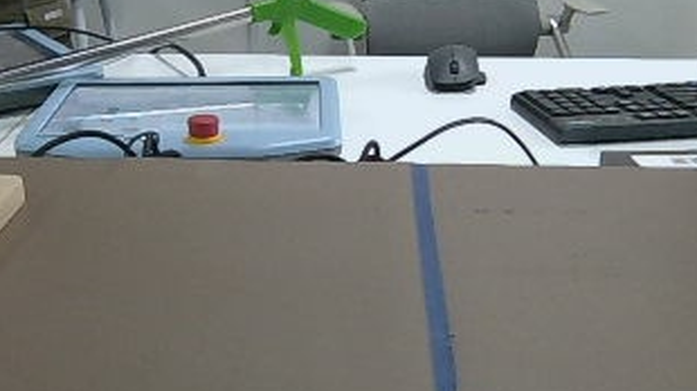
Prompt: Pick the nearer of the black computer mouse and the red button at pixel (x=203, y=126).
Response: The red button

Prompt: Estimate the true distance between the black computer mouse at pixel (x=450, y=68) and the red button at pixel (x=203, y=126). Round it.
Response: 39 cm

